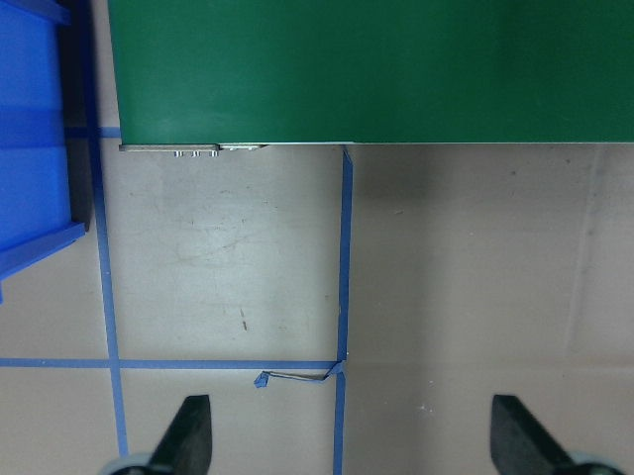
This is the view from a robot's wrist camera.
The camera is 17.5 inches above the table.
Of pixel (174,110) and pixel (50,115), pixel (174,110) is higher.
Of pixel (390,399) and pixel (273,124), pixel (273,124) is higher.
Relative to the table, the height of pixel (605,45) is 2.9 inches.
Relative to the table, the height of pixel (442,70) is 2.9 inches.
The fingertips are 11.9 inches off the table.
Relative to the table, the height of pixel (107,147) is 0.0 inches.
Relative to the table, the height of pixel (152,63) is 2.9 inches.
